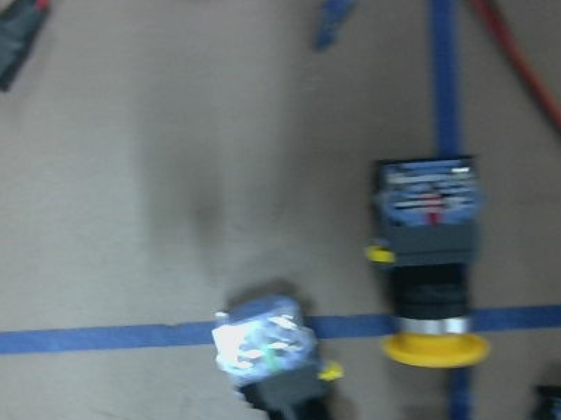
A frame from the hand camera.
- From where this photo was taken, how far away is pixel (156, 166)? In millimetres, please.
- Approximately 263 mm
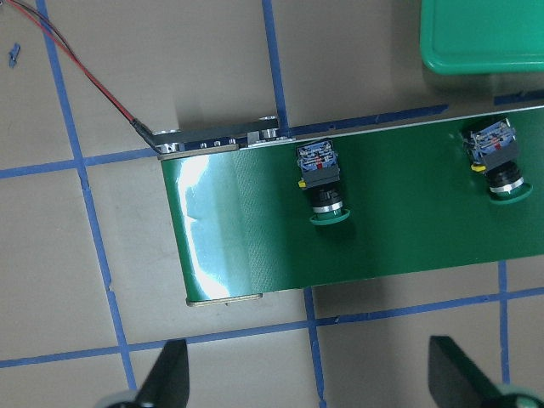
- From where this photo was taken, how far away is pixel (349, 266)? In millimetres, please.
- Approximately 404 mm
